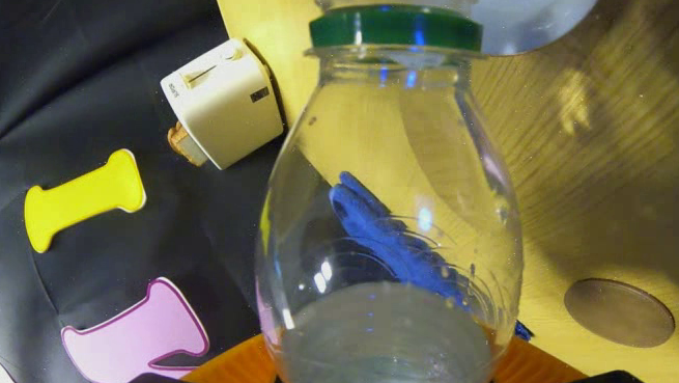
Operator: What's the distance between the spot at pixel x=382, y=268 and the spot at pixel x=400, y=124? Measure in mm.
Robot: Close to 35mm.
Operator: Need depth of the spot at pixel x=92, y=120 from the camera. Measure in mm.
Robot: The depth is 568mm.
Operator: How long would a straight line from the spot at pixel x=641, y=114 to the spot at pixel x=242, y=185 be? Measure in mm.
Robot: The distance is about 563mm.
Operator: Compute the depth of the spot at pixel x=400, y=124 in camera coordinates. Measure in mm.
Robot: It's roughly 66mm from the lens.
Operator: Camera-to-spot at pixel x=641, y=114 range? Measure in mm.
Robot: Close to 88mm.
